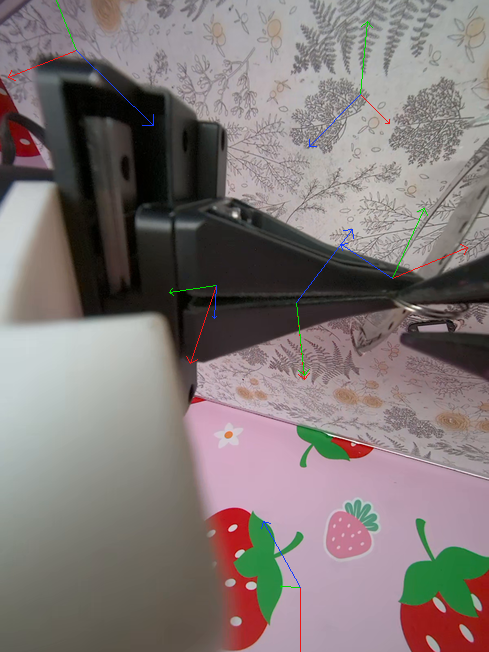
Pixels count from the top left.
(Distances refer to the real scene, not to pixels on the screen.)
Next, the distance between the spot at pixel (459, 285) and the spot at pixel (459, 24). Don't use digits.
twenty-eight centimetres

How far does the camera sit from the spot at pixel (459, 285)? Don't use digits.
six centimetres

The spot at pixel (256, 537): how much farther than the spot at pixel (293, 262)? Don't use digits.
thirty-nine centimetres

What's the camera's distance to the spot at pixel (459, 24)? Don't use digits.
nineteen centimetres

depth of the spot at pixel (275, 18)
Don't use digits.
twenty-four centimetres

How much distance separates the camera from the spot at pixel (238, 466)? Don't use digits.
fifty-eight centimetres

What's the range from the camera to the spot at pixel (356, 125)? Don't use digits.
twenty-six centimetres

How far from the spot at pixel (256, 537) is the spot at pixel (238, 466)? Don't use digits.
thirteen centimetres

